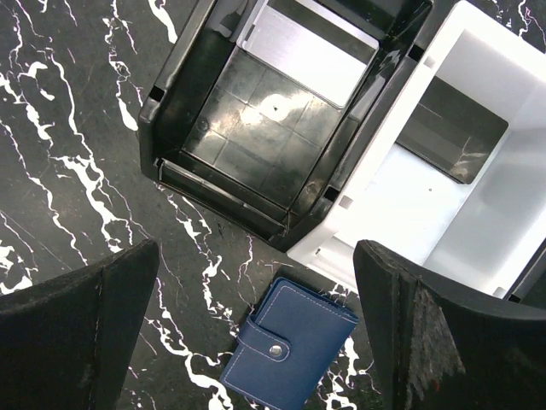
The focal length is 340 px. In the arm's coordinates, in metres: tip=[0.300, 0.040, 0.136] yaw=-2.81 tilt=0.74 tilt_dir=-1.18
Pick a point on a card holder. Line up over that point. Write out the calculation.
Card holder: pixel (299, 330)
Going straight down, the gripper lands at: (264, 215)
Gap right in the image ≈ 0.027 m
Gap up in the image ≈ -0.096 m
Image right, in the arm's axes = (cos(yaw), sin(yaw)) = (cos(-2.81), sin(-2.81)) = (-0.946, -0.326)
Image up, in the arm's axes = (-sin(yaw), cos(yaw)) = (0.326, -0.946)
Move = gap right * image right + gap up * image up = 0.027 * (-0.946, -0.326) + (-0.096) * (0.326, -0.946) = (-0.057, 0.082) m
Target = tip + move = (0.300, 0.040) + (-0.057, 0.082) = (0.243, 0.122) m
Length of the move = sqrt((-0.057)^2 + 0.082^2) = 0.100 m
Lined up before moving (within 0.02 m)? 0.100 >= 0.02, so no
